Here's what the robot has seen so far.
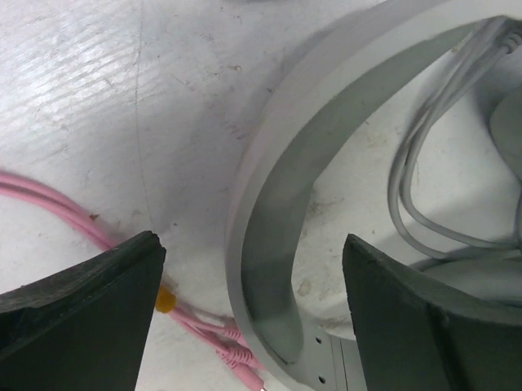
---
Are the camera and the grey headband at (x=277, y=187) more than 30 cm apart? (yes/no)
no
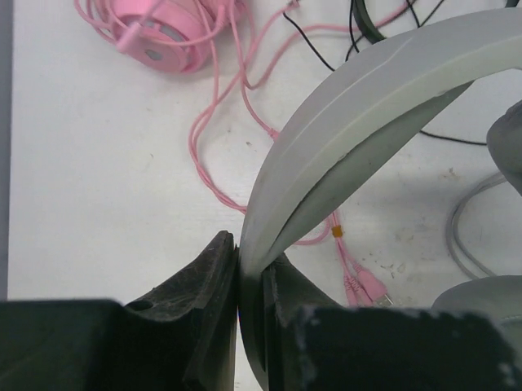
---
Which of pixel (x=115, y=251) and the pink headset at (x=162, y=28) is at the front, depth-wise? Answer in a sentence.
Of pixel (x=115, y=251) and the pink headset at (x=162, y=28), the shallower in depth is the pink headset at (x=162, y=28).
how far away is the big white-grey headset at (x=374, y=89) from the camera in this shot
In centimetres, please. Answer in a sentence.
The big white-grey headset at (x=374, y=89) sits 8.7 cm from the camera.
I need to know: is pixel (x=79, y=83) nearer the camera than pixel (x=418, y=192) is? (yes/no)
no
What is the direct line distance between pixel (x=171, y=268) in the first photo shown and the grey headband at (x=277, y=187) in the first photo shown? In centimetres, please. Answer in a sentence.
The 3D distance between pixel (x=171, y=268) in the first photo shown and the grey headband at (x=277, y=187) in the first photo shown comes to 8.0 cm.
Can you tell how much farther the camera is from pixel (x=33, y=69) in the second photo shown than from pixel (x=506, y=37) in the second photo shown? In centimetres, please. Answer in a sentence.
The offset in depth of pixel (x=33, y=69) in the second photo shown relative to pixel (x=506, y=37) in the second photo shown is 37.8 cm.
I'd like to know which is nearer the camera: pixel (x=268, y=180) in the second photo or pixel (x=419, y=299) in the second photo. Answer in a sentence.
Between pixel (x=268, y=180) in the second photo and pixel (x=419, y=299) in the second photo, the one that comes first in depth is pixel (x=268, y=180) in the second photo.
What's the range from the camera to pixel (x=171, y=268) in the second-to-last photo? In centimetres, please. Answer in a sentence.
Pixel (x=171, y=268) in the second-to-last photo appears at a camera distance of 16.7 cm.
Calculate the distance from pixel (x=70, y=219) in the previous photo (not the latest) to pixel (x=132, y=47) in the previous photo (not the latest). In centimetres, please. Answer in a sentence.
The vector from pixel (x=70, y=219) in the previous photo (not the latest) to pixel (x=132, y=47) in the previous photo (not the latest) has a length of 7.3 cm.
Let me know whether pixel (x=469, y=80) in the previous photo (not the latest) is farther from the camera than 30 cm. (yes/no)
no
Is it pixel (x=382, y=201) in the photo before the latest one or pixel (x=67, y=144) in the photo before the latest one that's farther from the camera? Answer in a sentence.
Looking at pixel (x=382, y=201) in the photo before the latest one and pixel (x=67, y=144) in the photo before the latest one, the one further back is pixel (x=382, y=201) in the photo before the latest one.
